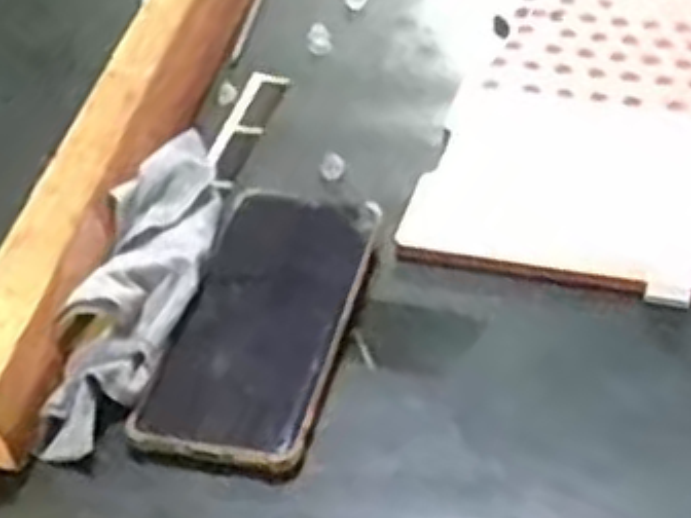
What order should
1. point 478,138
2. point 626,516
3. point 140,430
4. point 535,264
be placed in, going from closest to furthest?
point 626,516
point 140,430
point 535,264
point 478,138

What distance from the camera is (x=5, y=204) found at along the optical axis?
66.9 centimetres

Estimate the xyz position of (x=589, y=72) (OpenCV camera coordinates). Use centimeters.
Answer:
(13.4, -10.2, 69.9)

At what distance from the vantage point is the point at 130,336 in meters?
0.572

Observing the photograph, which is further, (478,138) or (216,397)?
(478,138)

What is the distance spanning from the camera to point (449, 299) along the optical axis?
23.55 inches

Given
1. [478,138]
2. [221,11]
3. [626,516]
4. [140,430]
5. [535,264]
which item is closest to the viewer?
[626,516]

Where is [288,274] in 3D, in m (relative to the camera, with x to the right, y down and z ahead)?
(-0.026, 0.007, 0.606)

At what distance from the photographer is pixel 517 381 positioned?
55.7 cm

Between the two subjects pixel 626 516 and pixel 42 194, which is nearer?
pixel 626 516

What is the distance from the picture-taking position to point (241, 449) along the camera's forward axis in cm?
53.1

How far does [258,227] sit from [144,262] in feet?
0.201

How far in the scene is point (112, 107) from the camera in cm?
66.7

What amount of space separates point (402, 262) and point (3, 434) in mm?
201

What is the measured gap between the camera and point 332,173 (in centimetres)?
67.3

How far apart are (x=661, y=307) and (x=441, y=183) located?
5.26 inches

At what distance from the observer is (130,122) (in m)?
0.651

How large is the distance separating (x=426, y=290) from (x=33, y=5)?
36.9 cm

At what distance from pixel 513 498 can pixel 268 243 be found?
18.3 centimetres

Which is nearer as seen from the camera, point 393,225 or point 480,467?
point 480,467

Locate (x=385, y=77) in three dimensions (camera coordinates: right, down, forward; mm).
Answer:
(23, -103, 731)

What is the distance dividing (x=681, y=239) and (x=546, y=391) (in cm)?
10.7

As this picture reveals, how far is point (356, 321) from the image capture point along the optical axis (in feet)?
1.930
